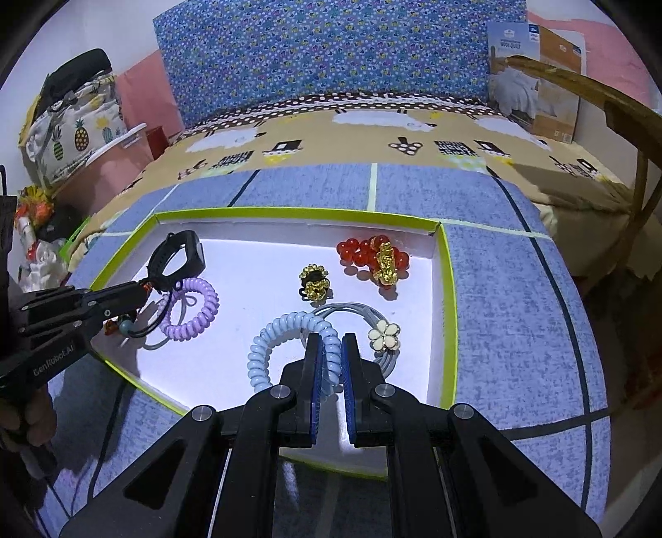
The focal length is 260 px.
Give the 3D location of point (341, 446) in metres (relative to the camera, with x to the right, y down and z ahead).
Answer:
(0.006, 0.081, 0.103)

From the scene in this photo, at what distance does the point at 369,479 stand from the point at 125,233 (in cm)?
39.8

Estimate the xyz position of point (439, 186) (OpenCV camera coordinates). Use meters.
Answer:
(0.118, -0.098, 0.243)

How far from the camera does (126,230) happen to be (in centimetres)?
28.3

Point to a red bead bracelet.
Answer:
(372,257)

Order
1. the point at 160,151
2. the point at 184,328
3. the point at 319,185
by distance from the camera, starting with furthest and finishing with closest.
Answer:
the point at 160,151 → the point at 319,185 → the point at 184,328

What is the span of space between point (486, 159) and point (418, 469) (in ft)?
1.996

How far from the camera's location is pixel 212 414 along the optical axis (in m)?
0.061

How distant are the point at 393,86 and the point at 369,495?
138.0cm

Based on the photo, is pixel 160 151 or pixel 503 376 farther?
pixel 160 151

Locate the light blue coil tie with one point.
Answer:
(269, 352)

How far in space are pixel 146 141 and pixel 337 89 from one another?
96.0cm

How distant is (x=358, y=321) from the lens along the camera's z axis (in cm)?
14.9

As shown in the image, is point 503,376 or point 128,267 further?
point 128,267

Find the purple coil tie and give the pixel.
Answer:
(194,311)

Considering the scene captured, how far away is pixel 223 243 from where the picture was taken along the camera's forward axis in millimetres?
216

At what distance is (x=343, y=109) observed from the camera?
0.839m

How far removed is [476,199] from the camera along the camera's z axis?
223 mm

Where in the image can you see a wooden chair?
(621, 123)

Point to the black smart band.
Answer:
(181, 255)

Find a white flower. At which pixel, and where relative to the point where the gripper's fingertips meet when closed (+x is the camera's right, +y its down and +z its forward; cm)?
(384, 336), offset (2.7, -0.7, -0.4)

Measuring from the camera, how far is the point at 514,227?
0.190 metres

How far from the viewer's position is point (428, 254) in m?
0.173
